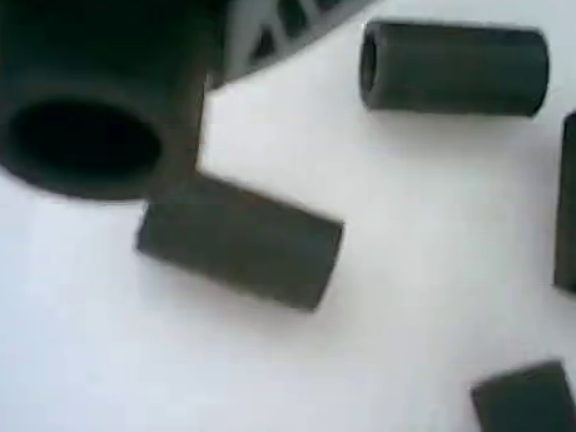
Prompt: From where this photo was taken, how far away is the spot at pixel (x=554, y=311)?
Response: That's 24.8 cm.

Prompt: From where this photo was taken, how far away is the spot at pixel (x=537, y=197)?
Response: That's 24.0 cm.

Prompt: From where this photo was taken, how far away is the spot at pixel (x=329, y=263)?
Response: That's 21.7 cm.

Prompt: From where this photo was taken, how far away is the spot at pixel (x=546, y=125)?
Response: That's 23.5 cm.

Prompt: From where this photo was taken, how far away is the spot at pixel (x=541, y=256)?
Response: That's 24.4 cm.

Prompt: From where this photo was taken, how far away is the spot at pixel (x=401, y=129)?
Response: That's 24.1 cm.

